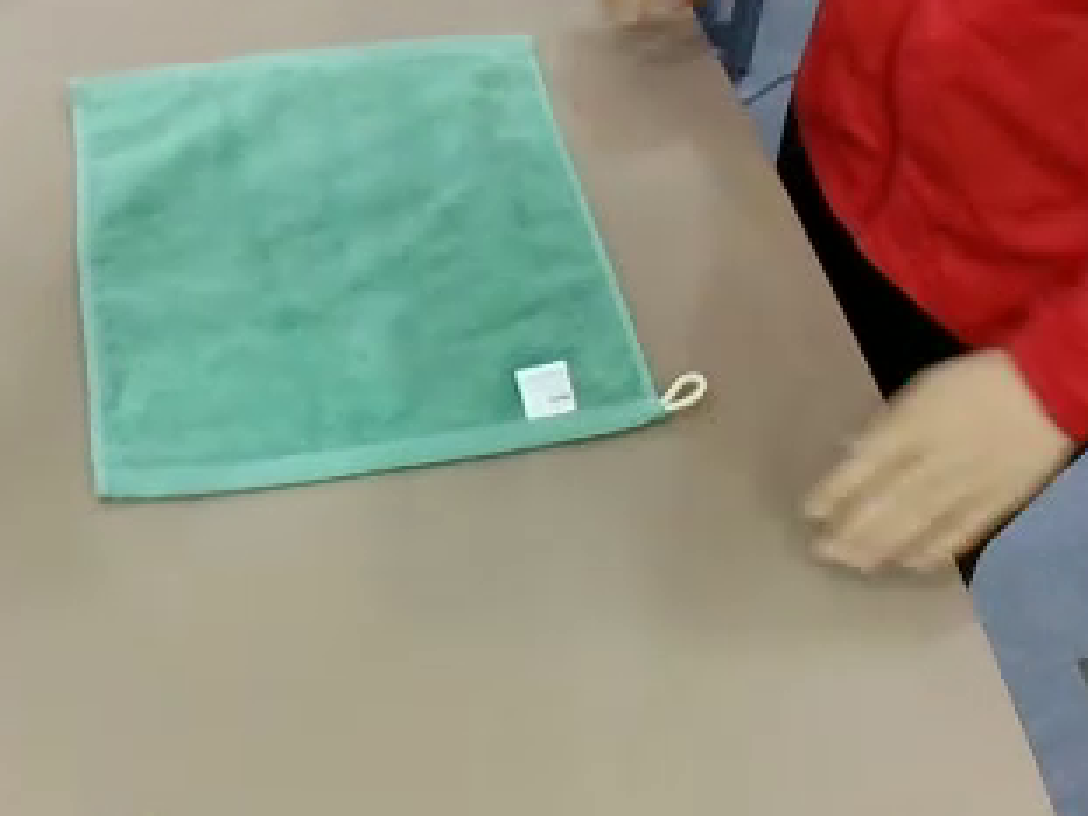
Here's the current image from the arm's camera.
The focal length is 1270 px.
**Looking at this image, is the green towel at pixel (334, 239) narrow enough for a gripper whose fingers open to 60 cm?
A) No
B) Yes**
B) Yes

**Which direction, right or left, gets the green towel at pixel (334, 239) over to the white label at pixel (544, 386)?
A) left
B) right**
B) right

**Picture-wise, does getting the green towel at pixel (334, 239) to the white label require moving it down or up?
A) up
B) down**
B) down

